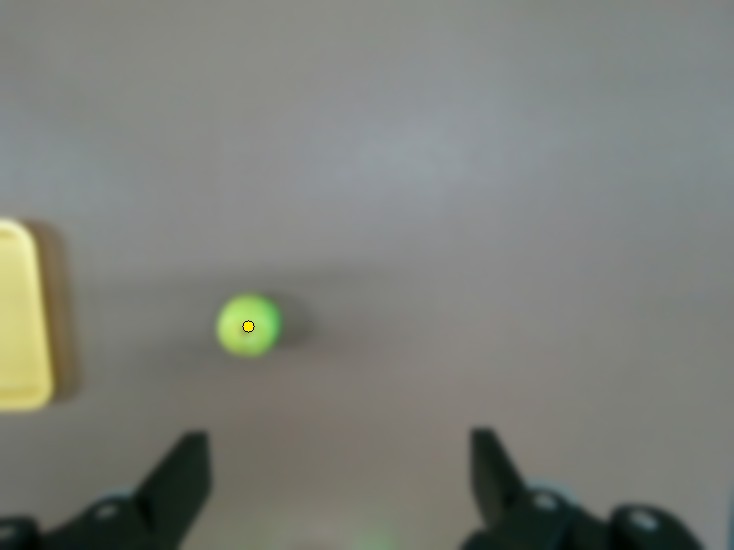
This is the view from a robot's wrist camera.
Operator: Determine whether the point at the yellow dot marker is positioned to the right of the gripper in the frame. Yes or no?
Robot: No.
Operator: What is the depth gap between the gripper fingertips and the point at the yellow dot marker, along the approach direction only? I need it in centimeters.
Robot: Approx. 40.3 cm.
